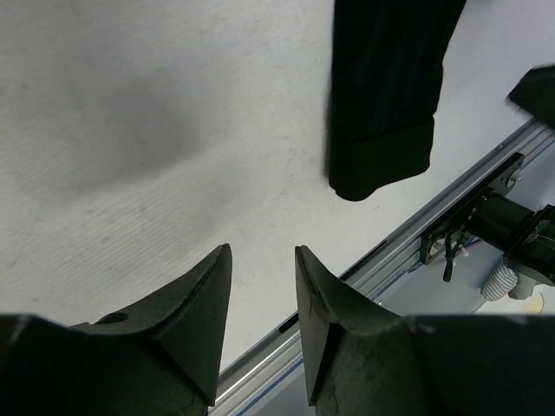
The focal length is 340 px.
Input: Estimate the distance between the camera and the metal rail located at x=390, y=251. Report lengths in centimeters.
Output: roughly 38.7 centimetres
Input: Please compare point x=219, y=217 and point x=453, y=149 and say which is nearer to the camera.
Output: point x=219, y=217
